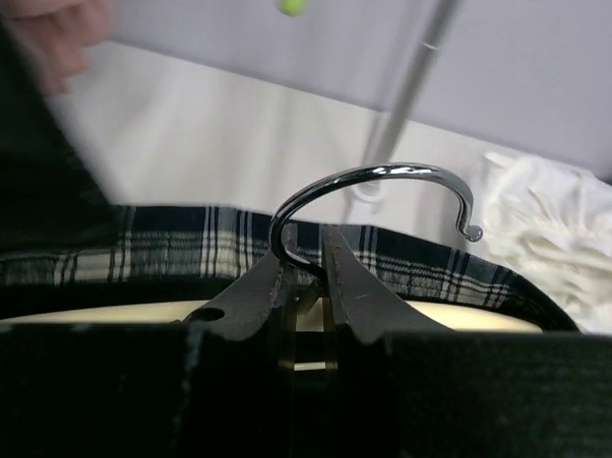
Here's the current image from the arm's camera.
the spot at x=183, y=104 to the spot at x=552, y=218 depth separation ... 10.2 centimetres
depth separation the spot at x=146, y=157 to the spot at x=564, y=161 ... 22.1 centimetres
dist the spot at x=146, y=157 to the spot at x=564, y=161 ... 72.3 centimetres
farther target (the spot at x=150, y=200, the spot at x=606, y=39) ... the spot at x=606, y=39
